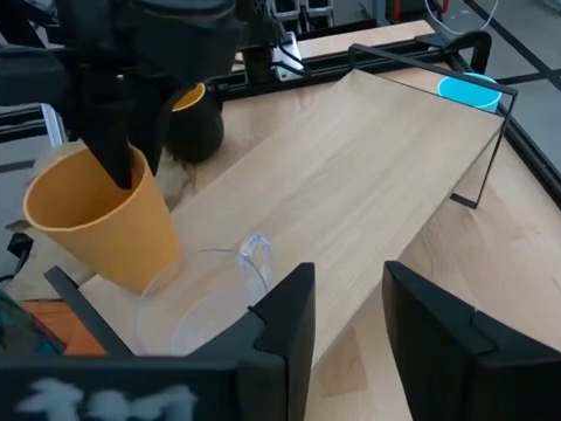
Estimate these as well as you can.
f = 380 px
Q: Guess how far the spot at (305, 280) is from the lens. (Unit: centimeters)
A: 9.1 centimeters
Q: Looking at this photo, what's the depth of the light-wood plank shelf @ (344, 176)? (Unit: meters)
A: 0.368 meters
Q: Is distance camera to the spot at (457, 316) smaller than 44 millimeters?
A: no
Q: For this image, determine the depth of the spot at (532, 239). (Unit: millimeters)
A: 446 millimeters
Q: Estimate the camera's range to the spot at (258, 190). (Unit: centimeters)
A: 37.3 centimeters
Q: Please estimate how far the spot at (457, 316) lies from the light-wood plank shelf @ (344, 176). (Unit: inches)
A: 12.0 inches
